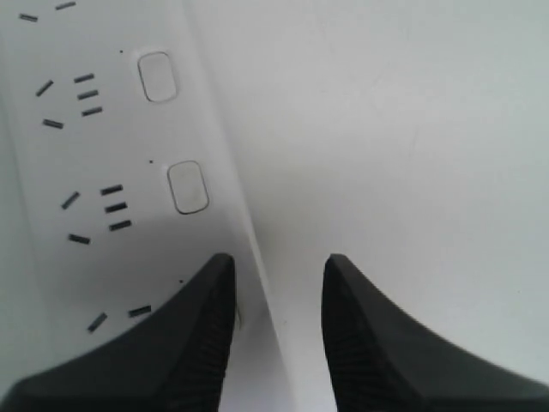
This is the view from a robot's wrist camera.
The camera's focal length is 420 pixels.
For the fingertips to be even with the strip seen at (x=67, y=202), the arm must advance 3.4 cm.
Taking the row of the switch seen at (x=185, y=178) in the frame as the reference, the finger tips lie below it.
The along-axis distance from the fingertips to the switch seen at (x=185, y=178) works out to 4.2 cm.
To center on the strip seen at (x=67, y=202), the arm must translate left.
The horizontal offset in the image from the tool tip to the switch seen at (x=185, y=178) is 3.2 cm left.
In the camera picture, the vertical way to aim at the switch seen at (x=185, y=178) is up.
